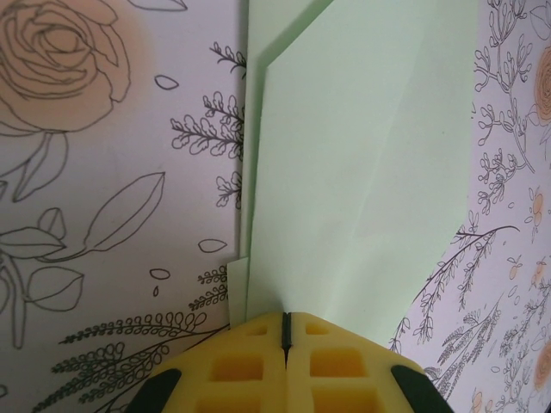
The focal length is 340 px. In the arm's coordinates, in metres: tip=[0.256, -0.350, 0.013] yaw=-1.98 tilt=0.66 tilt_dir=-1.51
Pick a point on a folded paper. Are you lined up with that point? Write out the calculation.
Folded paper: pixel (362, 155)
Where the gripper would land if lowered vertically: (280, 326)
Gap right in the picture ≈ 0.028 m
Gap up in the picture ≈ 0.047 m
Picture right, in the arm's axes = (cos(yaw), sin(yaw)) = (cos(-1.98), sin(-1.98)) = (-0.398, -0.917)
Picture up, in the arm's axes = (-sin(yaw), cos(yaw)) = (0.917, -0.398)
Move = gap right · picture right + gap up · picture up = 0.028 · (-0.398, -0.917) + 0.047 · (0.917, -0.398) = (0.032, -0.044) m
Goal = tip + move = (0.256, -0.350) + (0.032, -0.044) = (0.288, -0.394) m
Length of the move = √(0.032² + (-0.044)²) = 0.054 m
Lined up (within 0.02 m)? 0.054 ≥ 0.02, so no
